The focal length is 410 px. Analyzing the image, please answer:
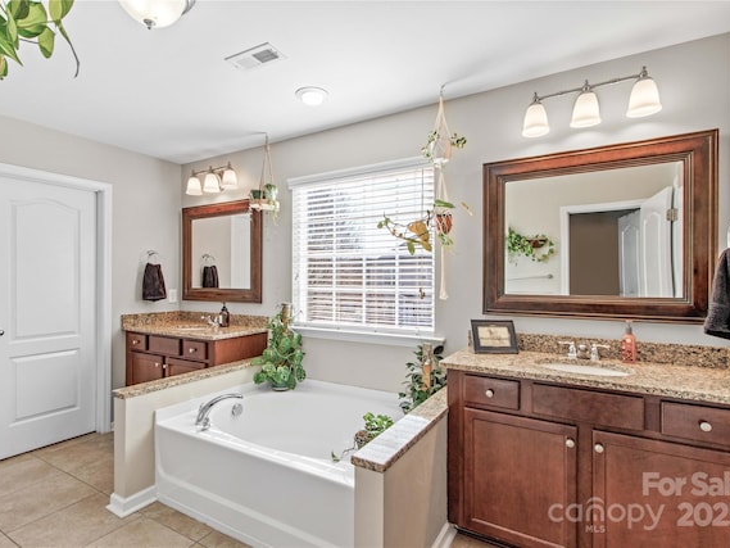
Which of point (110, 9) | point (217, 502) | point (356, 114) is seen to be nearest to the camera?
point (110, 9)

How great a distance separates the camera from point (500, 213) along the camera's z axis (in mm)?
2521

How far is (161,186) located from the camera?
398 centimetres

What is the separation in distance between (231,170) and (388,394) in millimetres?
2338

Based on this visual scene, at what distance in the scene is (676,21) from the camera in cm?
192

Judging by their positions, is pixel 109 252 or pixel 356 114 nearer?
pixel 356 114

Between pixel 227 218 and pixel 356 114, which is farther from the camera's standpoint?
pixel 227 218

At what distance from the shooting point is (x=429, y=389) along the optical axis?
2.54 m

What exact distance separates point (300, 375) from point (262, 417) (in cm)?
43

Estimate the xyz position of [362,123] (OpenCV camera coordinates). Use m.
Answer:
(-0.02, -1.11, 3.05)

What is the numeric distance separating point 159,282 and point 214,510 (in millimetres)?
2278

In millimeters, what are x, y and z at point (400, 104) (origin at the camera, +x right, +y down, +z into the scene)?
(240, -1132, 2766)

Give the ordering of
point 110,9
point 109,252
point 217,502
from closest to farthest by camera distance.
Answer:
point 110,9
point 217,502
point 109,252

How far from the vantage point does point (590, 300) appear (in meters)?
2.27

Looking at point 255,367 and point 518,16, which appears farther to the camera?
point 255,367

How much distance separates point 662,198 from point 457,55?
130 centimetres

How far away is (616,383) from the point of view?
1.75 m

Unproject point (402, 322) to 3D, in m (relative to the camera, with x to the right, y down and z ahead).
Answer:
(0.26, 0.34, 2.90)

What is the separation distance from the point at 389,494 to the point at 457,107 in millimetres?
2269

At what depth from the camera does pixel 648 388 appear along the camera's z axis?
5.54 ft

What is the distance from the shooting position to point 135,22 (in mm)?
1913

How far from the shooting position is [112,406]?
356 cm

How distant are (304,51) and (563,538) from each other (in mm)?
2651
